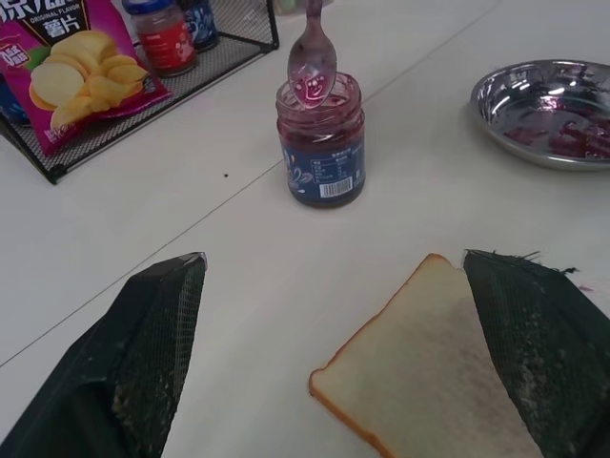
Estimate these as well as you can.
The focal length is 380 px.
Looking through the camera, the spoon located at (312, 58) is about 8.2 inches away.
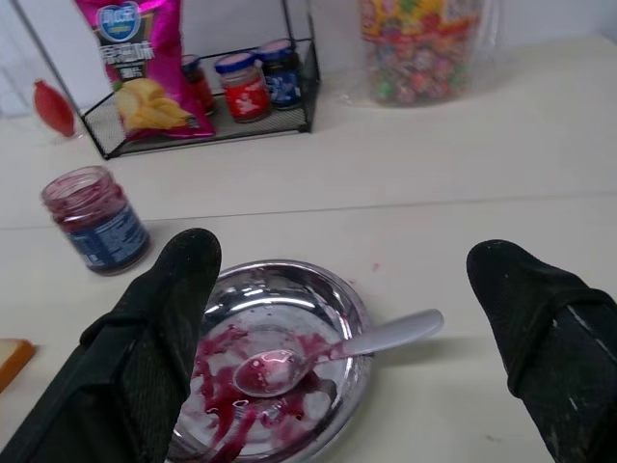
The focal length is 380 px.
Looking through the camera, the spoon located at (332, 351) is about 8.2 inches away.
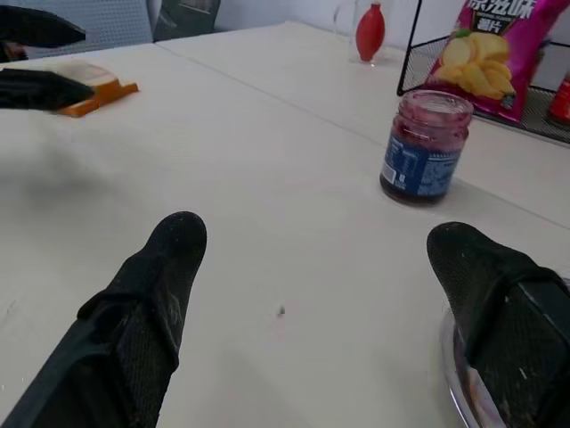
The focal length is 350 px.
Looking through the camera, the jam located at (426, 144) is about 10.2 inches away.
